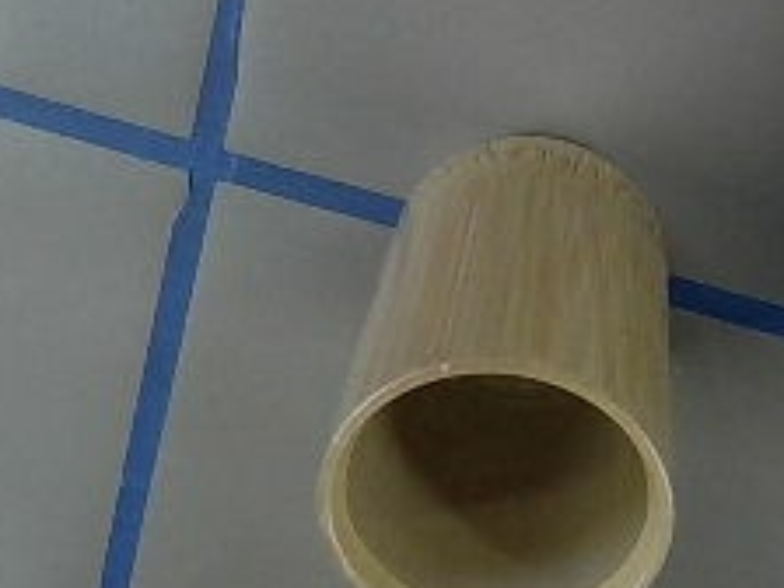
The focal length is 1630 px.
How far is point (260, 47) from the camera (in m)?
0.46
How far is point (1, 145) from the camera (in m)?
0.48
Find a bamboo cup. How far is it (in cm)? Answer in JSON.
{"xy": [498, 484], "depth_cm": 43.6}
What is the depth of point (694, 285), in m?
0.48
